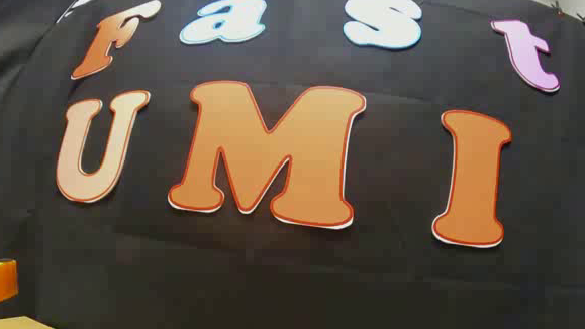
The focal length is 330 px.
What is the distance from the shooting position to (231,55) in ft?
2.217

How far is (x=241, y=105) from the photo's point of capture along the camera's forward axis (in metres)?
0.623

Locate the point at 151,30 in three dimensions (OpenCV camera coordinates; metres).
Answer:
(-0.368, -0.430, 0.744)

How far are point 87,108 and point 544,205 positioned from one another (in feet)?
3.514

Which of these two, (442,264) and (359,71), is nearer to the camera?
(442,264)

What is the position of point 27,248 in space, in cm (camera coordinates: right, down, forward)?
(-71.2, 20.0, 62.2)

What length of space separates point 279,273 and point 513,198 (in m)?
0.479

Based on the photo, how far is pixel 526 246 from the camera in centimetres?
48.5

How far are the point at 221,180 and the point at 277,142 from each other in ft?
0.423

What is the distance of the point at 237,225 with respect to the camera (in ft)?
1.878

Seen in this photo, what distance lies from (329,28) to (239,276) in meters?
0.621

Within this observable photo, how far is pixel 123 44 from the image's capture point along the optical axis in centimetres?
74.8

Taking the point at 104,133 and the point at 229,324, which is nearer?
the point at 229,324

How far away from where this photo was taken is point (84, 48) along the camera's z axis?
771 millimetres

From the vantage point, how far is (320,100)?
608 mm

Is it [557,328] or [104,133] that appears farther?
[104,133]

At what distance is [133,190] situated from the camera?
0.623 m

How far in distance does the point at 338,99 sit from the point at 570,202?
0.545 metres

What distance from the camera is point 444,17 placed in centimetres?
65.6

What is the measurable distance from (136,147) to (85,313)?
0.461 m

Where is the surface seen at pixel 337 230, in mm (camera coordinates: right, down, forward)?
(79, 128, 543)
